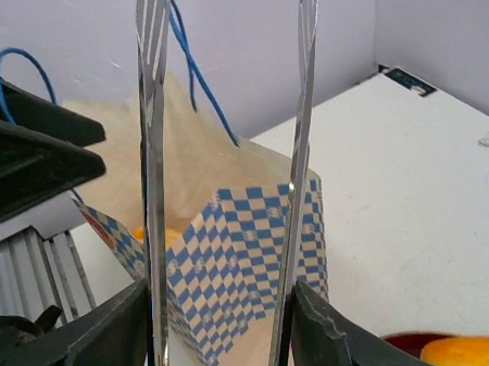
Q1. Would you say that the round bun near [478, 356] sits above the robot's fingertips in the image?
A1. No.

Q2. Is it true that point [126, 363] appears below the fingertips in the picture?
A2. Yes.

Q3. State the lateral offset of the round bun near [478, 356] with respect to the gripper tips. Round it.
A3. Right 24 cm.

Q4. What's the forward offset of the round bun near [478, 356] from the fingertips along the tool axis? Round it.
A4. 10 cm.

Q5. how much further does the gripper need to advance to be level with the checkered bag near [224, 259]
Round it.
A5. 13 cm.

